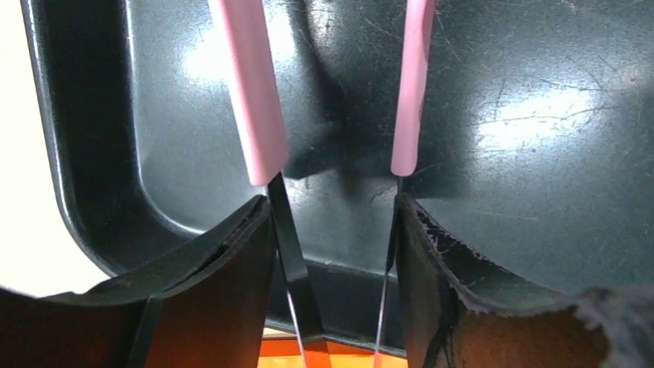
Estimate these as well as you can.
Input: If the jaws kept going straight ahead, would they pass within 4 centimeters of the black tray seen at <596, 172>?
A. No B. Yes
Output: A
